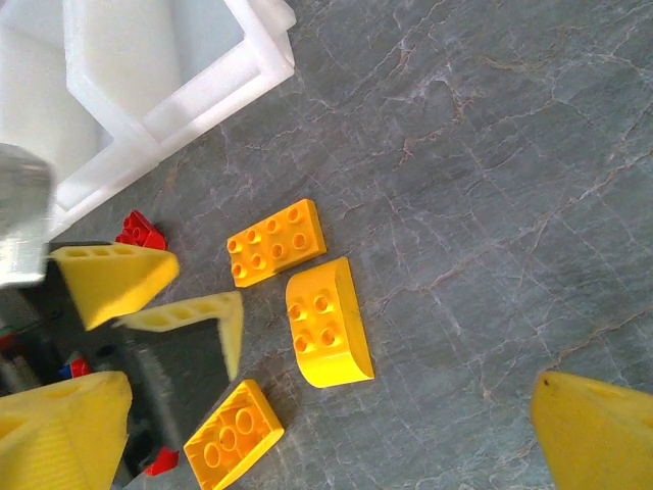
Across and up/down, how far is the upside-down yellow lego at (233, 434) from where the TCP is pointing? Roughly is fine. Left 5 cm, down 12 cm
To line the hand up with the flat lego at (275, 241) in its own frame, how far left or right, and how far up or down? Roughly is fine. Left 3 cm, down 3 cm
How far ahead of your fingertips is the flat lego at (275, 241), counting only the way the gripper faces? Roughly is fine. About 14 cm
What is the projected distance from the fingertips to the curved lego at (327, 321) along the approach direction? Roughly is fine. About 9 cm
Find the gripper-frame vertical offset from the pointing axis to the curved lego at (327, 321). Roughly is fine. Down 5 cm
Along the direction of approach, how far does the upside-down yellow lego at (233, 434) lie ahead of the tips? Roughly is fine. About 8 cm
